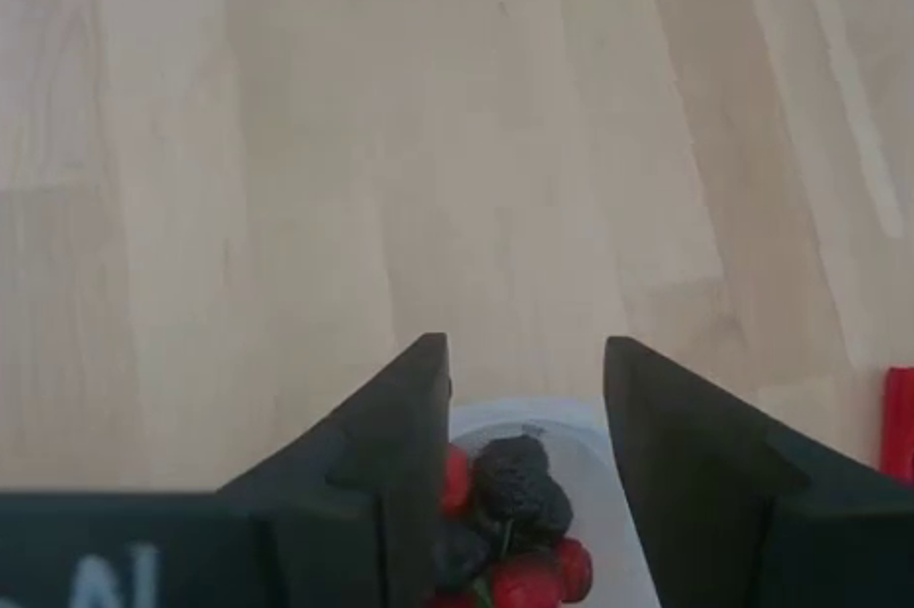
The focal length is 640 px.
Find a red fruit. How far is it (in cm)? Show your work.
Pixel: (526, 589)
Edge pixels: (491, 592), (560, 592)
Span in the image = 560 - 491 = 69 px
Physical span ≈ 2.2 cm
Depth = focal length * physical span / span in the image = 640 * 2.2 / 69 = 20.4 cm
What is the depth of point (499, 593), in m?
0.192
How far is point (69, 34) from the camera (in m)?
0.247
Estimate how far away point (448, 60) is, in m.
0.271
